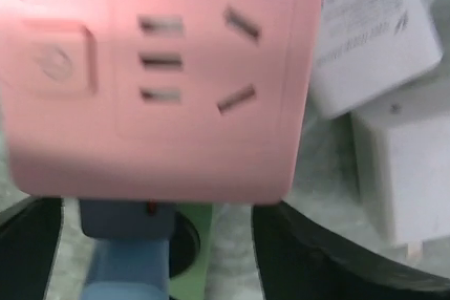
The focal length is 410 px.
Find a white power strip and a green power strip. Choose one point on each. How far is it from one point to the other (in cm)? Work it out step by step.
White power strip: pixel (426, 140), depth ≈ 14.5 cm
Green power strip: pixel (188, 286), depth ≈ 17.9 cm
Gap across the image ≈ 10.5 cm
Depth gap = 17.9 - 14.5 = 3.4 cm
Straight-line distance = sqrt(gap across the image^2 + depth gap^2) = sqrt(10.5^2 + 3.4^2) = 11.0 cm
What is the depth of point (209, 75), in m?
0.075
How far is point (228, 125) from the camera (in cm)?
7.9
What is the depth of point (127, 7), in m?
0.071
